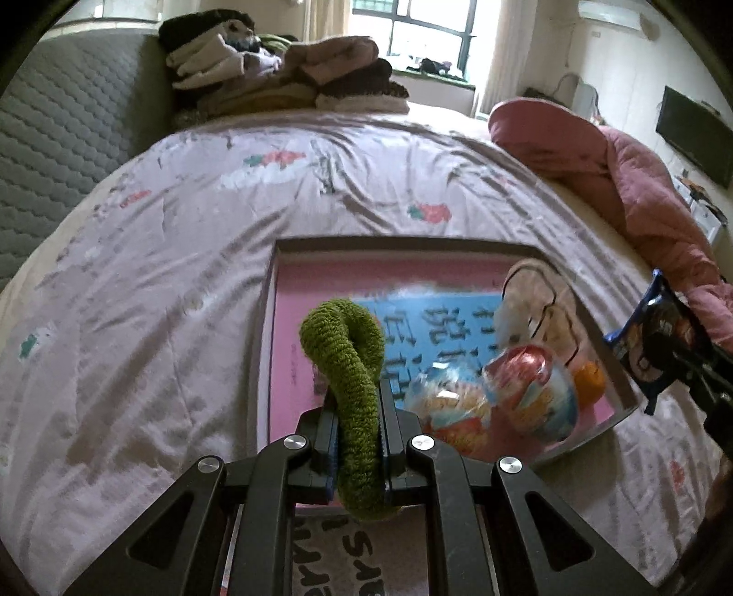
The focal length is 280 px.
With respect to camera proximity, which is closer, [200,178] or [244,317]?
[244,317]

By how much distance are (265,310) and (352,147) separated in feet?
1.465

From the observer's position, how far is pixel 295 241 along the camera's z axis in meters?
0.254

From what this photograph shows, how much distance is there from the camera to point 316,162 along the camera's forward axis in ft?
1.418

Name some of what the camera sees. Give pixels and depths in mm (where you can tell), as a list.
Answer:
- green fuzzy hair tie [352, 358]
- shallow pink-lined tray [403, 242]: 274 mm

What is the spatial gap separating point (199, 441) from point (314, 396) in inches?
3.36

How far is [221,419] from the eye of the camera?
0.161 m

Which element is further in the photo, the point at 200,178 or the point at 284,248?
the point at 200,178

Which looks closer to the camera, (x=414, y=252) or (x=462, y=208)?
(x=414, y=252)

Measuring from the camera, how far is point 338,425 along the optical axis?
0.302ft

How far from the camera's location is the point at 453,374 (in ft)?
0.476

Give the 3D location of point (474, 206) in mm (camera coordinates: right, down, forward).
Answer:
(175, -168, 393)

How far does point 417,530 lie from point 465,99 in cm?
317.0

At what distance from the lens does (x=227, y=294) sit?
0.232 m

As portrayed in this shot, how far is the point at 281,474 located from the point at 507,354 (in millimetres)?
157

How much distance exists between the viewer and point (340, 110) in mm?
852

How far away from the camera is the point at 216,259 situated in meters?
0.255

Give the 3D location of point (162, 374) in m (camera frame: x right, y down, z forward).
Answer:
(-0.151, 0.046, 0.172)
